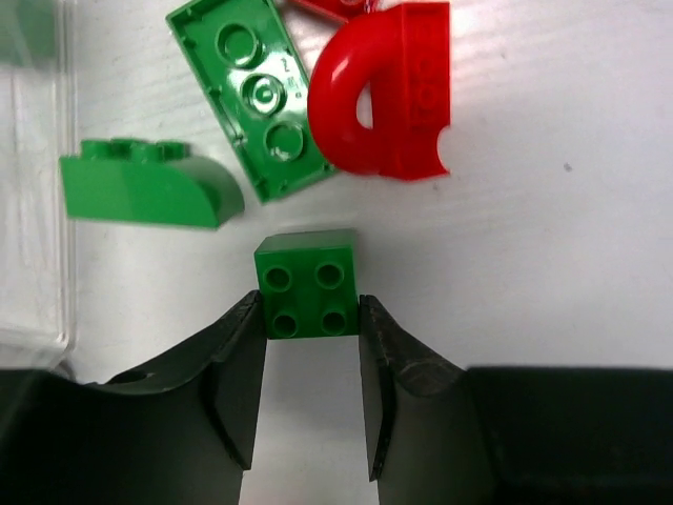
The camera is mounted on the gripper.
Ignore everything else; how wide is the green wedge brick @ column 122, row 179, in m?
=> 0.024 m.
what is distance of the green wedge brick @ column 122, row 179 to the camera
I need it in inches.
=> 4.8 in.
